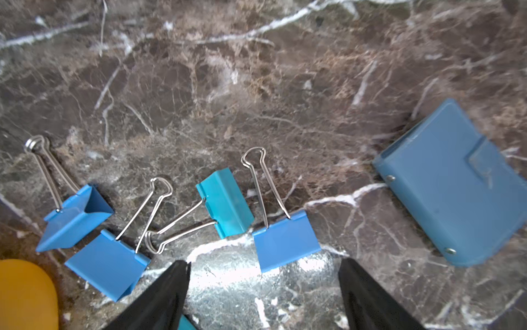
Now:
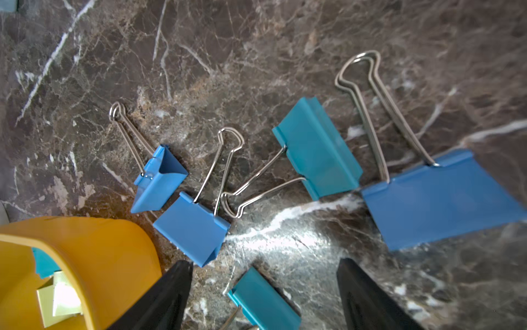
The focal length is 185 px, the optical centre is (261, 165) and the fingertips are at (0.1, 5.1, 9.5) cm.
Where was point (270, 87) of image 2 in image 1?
[198, 153]
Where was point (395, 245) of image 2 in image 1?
[265, 269]
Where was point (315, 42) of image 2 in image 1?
[231, 132]
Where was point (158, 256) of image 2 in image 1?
[58, 300]
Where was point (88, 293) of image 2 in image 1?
out of view
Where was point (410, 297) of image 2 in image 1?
[280, 306]
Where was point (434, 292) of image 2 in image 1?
[292, 300]
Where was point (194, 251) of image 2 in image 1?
[109, 287]
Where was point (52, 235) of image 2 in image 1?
out of view
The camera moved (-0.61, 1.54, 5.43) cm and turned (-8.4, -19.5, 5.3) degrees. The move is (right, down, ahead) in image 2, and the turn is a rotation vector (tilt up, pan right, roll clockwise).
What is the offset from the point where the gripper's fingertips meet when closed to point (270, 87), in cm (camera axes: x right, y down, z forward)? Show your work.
In image 1: (198, 153)
Lens distortion: small
With the camera's turn undone = (198, 153) rotated by (8.4, 19.5, -5.3) degrees = (261, 129)
Parallax in y = 129 - 87 = 42 px
Pixels from centre = 129 - 165 = -36 px
Depth = (focal length * move down - pixels from centre * move ahead) / parallax = (185 * 1.54 - (-36) * 5.43) / 42 = (284.9 - (-195.48)) / 42 = 480.38 / 42 = 11.4 cm
Right of the camera ~ 0.6 cm
Down from the camera ~ -4.5 cm
From the fingertips = (right, down, depth) - fingertips = (0.6, -4.5, 11.4) - (0.1, 5.1, 9.5) = (0.5, -9.6, 1.9) cm
Between the fingers? no
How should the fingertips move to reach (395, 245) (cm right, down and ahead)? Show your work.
In image 1: (265, 269)
Lens distortion: small
With the camera's turn undone = (265, 269) rotated by (8.4, 19.5, -5.3) degrees = (337, 238)
Parallax in x = 337 - 395 = -58 px
Pixels from centre = 337 - 261 = 76 px
Depth = (focal length * move right - pixels from centre * move ahead) / parallax = (185 * (-0.61) - 76 * 5.43) / (-58) = (-112.85 - 412.68) / (-58) = -525.53 / (-58) = 9.1 cm
Right of the camera ~ 6.6 cm
Down from the camera ~ 3.7 cm
From the fingertips = (right, down, depth) - fingertips = (6.6, 3.7, 9.1) - (0.1, 5.1, 9.5) = (6.5, -1.4, -0.4) cm
Between the fingers? no
